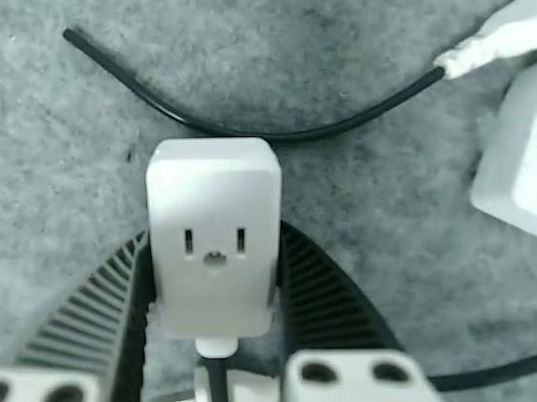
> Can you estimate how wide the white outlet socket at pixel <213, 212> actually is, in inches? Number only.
1.2
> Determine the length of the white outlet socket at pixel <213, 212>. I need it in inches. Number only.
2.0
